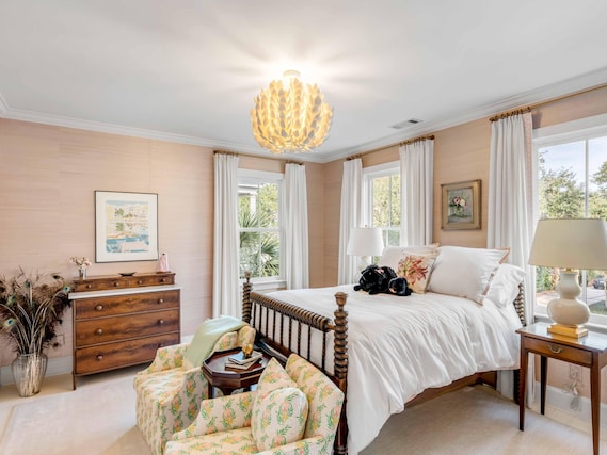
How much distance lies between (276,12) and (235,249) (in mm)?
3026

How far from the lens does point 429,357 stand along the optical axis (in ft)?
7.00

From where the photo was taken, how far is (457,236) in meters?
3.54

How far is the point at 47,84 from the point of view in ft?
8.79

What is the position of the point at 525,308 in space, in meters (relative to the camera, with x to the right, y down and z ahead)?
(1.89, 0.69, 2.94)

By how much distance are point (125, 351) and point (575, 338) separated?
377 centimetres

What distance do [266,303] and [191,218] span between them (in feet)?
6.70

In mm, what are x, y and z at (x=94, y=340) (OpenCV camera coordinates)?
(-1998, 1079, 3201)

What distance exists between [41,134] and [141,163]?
0.96 meters

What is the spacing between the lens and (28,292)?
318 centimetres

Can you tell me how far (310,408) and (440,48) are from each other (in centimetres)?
230

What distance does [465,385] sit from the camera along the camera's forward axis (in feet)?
9.54

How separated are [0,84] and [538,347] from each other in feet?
14.9

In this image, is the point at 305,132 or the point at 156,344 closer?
the point at 305,132

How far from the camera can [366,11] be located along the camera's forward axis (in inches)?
71.9

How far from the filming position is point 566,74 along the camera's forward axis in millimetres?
2595

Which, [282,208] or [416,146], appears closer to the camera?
[416,146]

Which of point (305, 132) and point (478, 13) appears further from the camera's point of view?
point (305, 132)

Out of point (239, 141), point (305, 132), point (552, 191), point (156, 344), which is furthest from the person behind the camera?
point (239, 141)

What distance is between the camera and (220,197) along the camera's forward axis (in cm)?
432

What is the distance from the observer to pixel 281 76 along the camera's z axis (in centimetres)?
256

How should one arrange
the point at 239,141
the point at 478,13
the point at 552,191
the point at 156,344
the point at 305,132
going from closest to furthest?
the point at 478,13 → the point at 305,132 → the point at 552,191 → the point at 156,344 → the point at 239,141

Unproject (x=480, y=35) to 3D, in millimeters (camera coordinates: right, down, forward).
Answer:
(1067, -1159, 2072)
